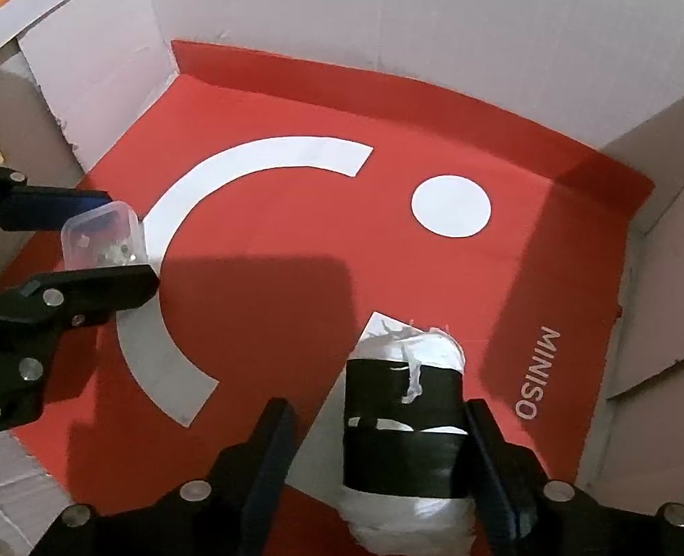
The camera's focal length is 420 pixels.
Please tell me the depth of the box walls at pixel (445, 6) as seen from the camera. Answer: 5.2 inches.
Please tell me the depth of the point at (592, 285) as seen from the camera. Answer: 5.5 inches.
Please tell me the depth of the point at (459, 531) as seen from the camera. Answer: 3.6 inches.
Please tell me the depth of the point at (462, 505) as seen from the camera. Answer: 3.7 inches.
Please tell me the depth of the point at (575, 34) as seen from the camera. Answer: 4.5 inches.
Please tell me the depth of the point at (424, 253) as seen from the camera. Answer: 6.0 inches.
